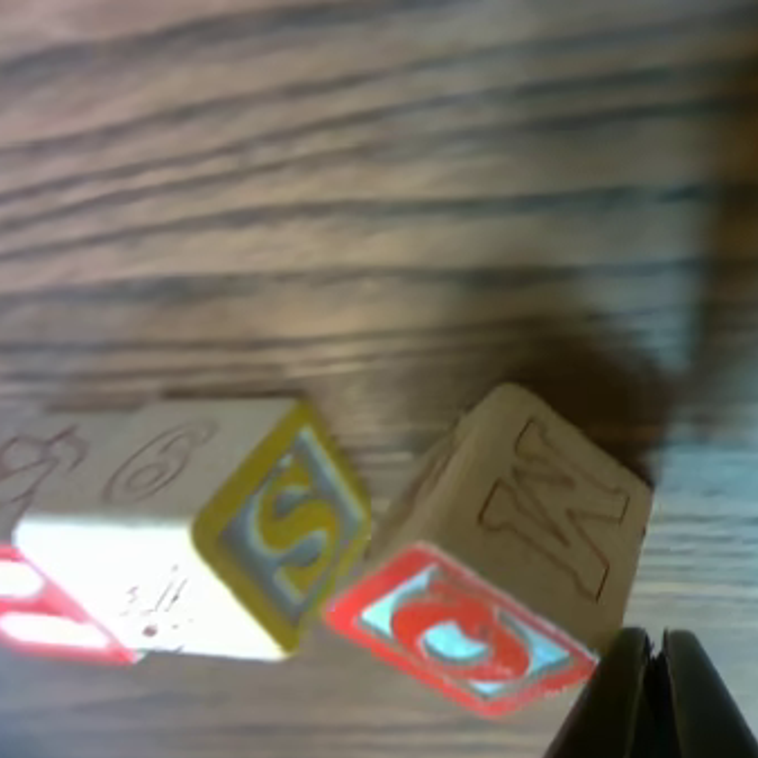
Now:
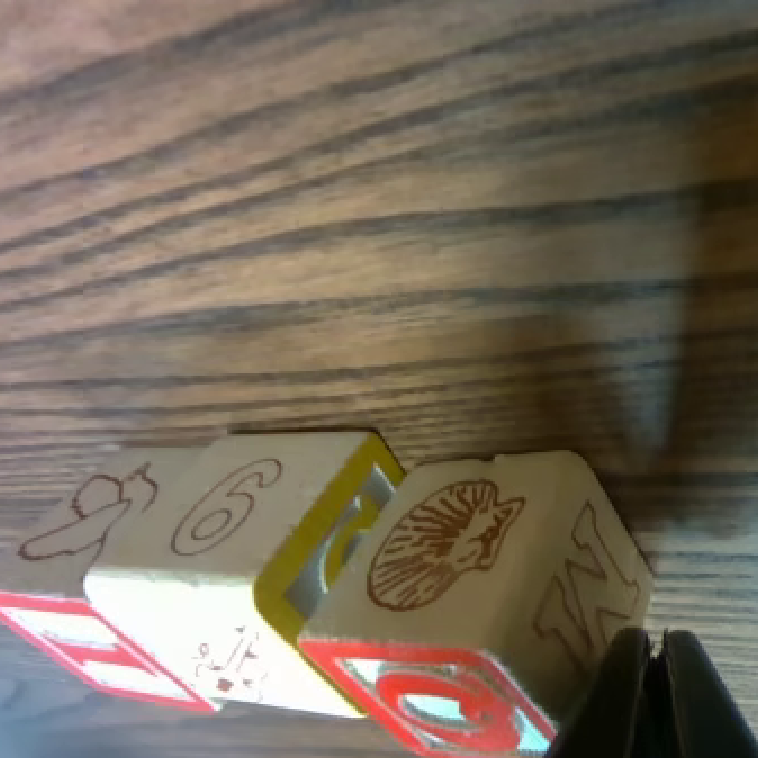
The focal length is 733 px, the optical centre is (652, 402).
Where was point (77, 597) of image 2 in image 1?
[6, 544]
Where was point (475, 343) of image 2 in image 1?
[404, 316]
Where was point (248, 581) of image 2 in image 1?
[184, 524]
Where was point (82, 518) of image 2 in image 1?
[5, 476]
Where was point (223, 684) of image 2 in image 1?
[149, 631]
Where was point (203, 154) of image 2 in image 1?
[157, 136]
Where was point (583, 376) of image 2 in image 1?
[504, 348]
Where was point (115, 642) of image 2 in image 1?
[40, 590]
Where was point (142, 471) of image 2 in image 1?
[69, 432]
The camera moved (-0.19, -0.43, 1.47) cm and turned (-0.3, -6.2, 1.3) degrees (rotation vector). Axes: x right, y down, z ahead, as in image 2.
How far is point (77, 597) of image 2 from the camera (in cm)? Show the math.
In image 1: (6, 544)
Lens distortion: too large to triangulate
Depth by eye ≈ 10.0 cm
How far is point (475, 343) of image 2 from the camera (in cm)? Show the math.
In image 1: (404, 316)
Lens distortion: small
With the camera's turn undone = (404, 316) rotated by (0.3, 6.2, -1.3) degrees = (488, 319)
Shift in y = 319 - 343 = -24 px
Pixels from centre = 319 - 402 = -83 px
Depth = (focal length × move down - pixels from centre × move ahead) / shift = (733 × (-0.43) - (-83) × 1.47) / (-24) = (-315.19 - (-122.01)) / (-24) = -193.18 / (-24) = 8.0 cm
